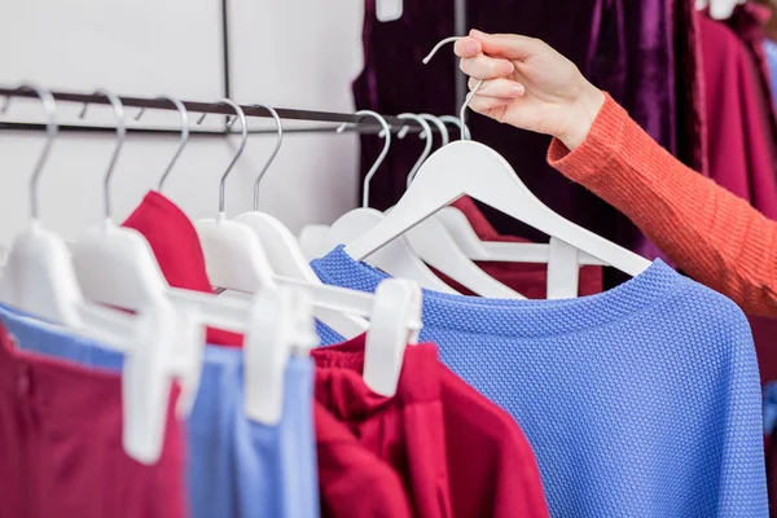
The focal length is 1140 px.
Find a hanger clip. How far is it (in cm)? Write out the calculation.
Position in the image: (391, 333)
Edge pixels: (377, 393), (403, 280)
Apparent size = sqrt((403 - 377)^2 + (393 - 280)^2) = 116 px
Physical size ≈ 8.6 cm
Depth = focal length * physical size / apparent size = 1140 * 8.6 / 116 = 84.5 cm
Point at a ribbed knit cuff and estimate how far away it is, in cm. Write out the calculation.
Position in the image: (592, 145)
Edge pixels: (563, 174), (624, 110)
Apparent size = sqrt((624 - 563)^2 + (174 - 110)^2) = 88 px
Physical size ≈ 8.4 cm
Depth = focal length * physical size / apparent size = 1140 * 8.4 / 88 = 108.8 cm
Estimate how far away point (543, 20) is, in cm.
131.2
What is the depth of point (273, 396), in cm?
73.6
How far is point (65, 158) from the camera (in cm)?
115.2
